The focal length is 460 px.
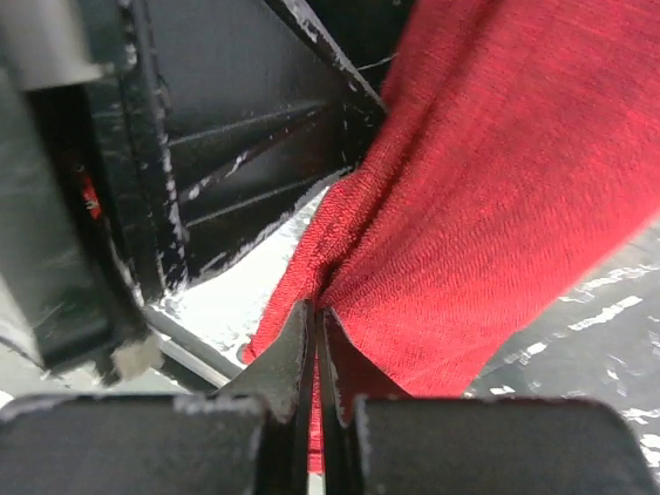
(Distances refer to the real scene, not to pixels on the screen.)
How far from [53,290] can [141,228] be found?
0.69 inches

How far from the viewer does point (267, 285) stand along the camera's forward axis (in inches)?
7.74

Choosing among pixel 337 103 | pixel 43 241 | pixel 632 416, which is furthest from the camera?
pixel 632 416

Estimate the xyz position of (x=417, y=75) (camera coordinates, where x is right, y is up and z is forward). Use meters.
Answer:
(0.023, 0.046, 0.123)

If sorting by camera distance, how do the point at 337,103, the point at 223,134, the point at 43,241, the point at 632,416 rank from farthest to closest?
1. the point at 632,416
2. the point at 337,103
3. the point at 223,134
4. the point at 43,241

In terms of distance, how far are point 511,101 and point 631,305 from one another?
3.71 inches

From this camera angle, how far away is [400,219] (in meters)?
0.138

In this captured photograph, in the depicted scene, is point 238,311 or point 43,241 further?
point 238,311

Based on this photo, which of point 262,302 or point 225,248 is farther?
point 262,302

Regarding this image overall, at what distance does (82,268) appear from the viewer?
6.2cm

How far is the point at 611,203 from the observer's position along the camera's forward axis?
0.413 ft

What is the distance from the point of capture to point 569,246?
0.133 m

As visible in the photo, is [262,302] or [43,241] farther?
[262,302]

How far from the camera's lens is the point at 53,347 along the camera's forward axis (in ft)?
0.211

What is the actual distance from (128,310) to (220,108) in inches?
1.59

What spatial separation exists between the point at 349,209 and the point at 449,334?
0.185ft

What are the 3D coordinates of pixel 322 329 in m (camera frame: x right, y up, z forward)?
(-0.002, -0.021, 0.118)

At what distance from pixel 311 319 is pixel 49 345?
0.072 meters

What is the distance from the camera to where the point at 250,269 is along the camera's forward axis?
19.3cm

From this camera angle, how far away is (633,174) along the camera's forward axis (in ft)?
0.397

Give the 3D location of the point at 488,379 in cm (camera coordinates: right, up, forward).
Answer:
(6.9, -5.8, 20.1)

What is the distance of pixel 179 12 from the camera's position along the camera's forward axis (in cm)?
7.1

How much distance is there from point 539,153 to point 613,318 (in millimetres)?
82
